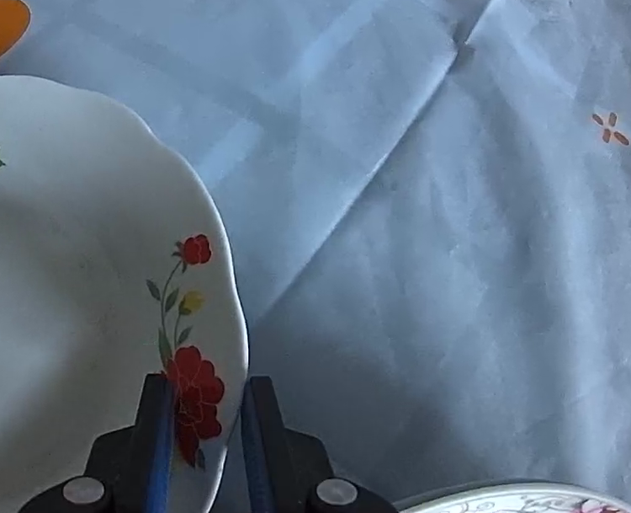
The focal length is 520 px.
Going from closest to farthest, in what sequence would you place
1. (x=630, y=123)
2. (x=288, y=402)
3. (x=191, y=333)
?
(x=191, y=333)
(x=288, y=402)
(x=630, y=123)

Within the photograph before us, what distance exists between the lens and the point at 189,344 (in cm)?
12.8

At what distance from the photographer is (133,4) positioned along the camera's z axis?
198mm

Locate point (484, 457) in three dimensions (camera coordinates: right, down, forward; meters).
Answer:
(0.056, 0.062, 0.149)

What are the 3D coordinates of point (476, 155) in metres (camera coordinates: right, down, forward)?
(0.062, -0.037, 0.187)

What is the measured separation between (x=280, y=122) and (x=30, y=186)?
0.090m

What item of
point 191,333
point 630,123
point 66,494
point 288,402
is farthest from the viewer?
point 630,123

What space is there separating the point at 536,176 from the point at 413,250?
0.064 metres

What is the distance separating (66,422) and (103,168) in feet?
0.254

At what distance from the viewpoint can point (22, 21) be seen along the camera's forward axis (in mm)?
190

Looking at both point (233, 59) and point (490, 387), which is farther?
point (233, 59)

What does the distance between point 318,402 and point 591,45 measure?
0.219 m

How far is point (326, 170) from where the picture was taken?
6.97 inches

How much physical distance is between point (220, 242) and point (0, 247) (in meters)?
0.080

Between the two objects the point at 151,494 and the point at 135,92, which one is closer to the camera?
the point at 151,494

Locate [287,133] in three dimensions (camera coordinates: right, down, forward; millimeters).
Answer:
(-9, -44, 181)

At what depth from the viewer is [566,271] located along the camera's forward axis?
6.90 inches

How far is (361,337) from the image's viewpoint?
0.158 m

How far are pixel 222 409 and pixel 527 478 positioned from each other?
0.342ft

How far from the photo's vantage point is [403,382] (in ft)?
0.508

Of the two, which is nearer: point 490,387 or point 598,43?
point 490,387

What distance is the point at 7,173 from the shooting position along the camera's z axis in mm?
146

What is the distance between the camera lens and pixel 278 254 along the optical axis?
0.164 meters
